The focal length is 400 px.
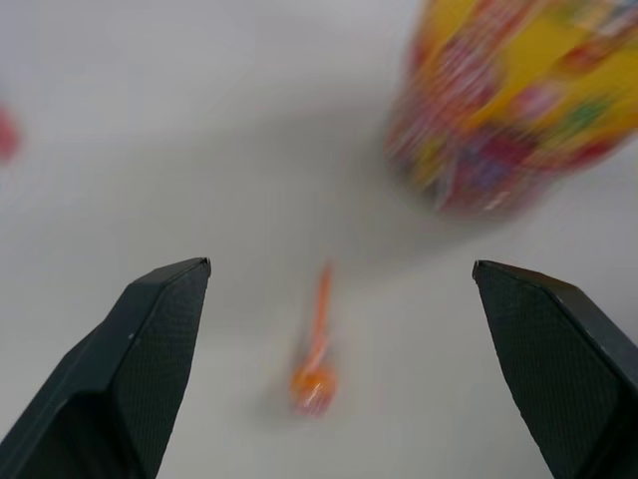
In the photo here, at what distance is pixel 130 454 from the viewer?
6.2 cm

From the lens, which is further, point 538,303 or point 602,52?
point 602,52

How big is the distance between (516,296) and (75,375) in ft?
0.273

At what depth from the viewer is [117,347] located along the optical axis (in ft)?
0.200

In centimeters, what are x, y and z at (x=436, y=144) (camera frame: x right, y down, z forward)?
(7.3, -6.1, 24.8)

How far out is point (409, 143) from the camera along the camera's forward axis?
272 mm

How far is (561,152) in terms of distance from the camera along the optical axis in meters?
0.196

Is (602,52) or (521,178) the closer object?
(602,52)

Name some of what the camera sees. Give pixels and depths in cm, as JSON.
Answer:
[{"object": "orange lollipop", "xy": [312, 379], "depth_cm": 20.2}]

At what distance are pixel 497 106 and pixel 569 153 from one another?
0.141ft

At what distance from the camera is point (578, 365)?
0.212 feet

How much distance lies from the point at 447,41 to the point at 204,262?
17.3 cm

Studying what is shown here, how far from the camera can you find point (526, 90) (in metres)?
0.180

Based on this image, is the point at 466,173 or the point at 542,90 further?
the point at 466,173

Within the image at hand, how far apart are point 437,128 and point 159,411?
0.218 m

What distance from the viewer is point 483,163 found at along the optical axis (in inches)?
9.14

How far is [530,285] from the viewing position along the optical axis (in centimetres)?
7.9

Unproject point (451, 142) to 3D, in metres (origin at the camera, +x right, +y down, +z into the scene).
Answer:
(0.079, -0.059, 0.236)
